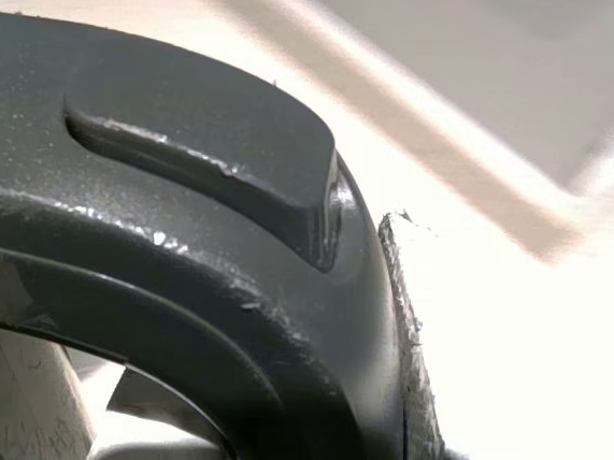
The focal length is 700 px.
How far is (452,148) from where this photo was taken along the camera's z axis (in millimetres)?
492

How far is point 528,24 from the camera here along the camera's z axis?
1.819ft

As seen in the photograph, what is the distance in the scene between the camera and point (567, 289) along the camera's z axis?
1.549ft

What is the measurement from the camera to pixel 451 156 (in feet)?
1.607

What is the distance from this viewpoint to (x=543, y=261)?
481 mm

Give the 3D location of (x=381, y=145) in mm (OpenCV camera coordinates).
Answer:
(49, -57, 492)

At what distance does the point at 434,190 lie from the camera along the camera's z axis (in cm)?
47.9

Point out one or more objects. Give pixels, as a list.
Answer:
- electric kettle [8, 206]

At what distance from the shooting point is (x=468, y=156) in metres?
0.492

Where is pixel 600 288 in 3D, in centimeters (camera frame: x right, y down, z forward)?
(19.3, 4.0, 48.0)

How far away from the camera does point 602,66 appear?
0.619 metres
